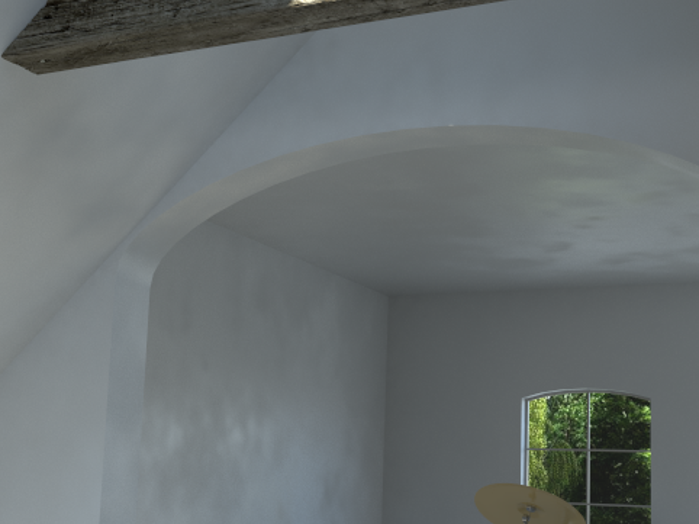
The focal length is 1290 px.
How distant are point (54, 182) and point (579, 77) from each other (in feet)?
6.40

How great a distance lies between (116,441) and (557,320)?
207 inches

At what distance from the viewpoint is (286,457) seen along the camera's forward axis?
8762mm

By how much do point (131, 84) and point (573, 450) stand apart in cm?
598

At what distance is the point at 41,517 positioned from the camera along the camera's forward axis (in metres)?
5.26

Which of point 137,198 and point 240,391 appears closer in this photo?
point 137,198

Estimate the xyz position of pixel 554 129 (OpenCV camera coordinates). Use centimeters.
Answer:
(72, -47, 464)

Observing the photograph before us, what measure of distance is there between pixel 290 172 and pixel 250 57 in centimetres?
54

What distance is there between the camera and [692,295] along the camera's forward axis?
947cm

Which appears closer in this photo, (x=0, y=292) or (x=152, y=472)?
(x=0, y=292)

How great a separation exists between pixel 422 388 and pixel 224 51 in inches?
226

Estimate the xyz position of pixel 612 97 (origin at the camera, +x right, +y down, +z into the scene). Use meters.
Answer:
(0.91, -0.57, 4.56)

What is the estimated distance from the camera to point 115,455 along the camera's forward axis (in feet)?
17.2

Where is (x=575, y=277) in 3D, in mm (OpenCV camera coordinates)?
(1620, 118, 9439)

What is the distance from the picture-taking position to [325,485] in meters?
9.28

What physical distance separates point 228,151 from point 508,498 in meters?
2.93

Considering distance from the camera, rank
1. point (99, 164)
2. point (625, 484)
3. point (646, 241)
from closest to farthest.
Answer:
point (99, 164), point (646, 241), point (625, 484)

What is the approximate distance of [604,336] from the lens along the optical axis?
9.69m

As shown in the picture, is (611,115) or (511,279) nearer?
(611,115)

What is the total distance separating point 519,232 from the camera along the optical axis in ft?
26.4

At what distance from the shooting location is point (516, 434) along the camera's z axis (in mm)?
9817

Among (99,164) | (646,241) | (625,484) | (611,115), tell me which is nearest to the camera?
(611,115)

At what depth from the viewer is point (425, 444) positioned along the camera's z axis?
10.1 m
